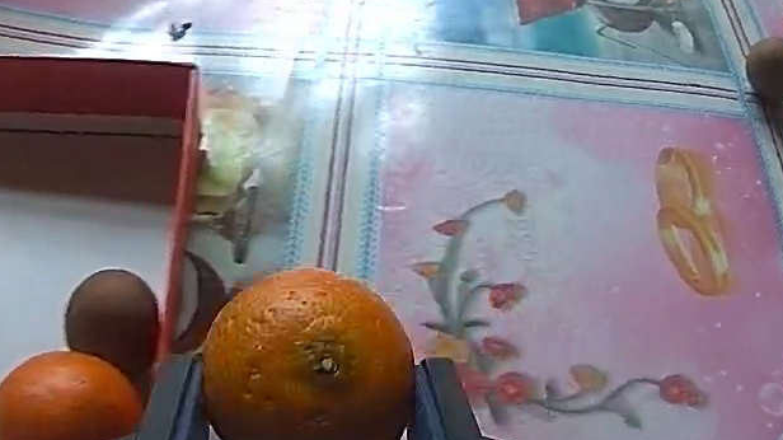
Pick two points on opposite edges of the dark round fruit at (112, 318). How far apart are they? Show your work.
Actual span ≈ 2.2 cm
Edge pixels: (73, 293), (157, 346)
Apparent span = √((157 − 73)² + (346 − 293)²) = 99 px
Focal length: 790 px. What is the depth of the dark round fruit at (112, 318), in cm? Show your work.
Depth = focal length × actual span / apparent span = 790 × 2.2 / 99 = 17.6 cm
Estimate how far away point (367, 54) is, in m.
0.260
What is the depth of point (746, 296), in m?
0.198
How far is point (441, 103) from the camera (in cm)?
24.5
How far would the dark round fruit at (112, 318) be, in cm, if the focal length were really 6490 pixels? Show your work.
Depth = focal length × actual span / apparent span = 6490 × 2.2 / 99 = 144.2 cm
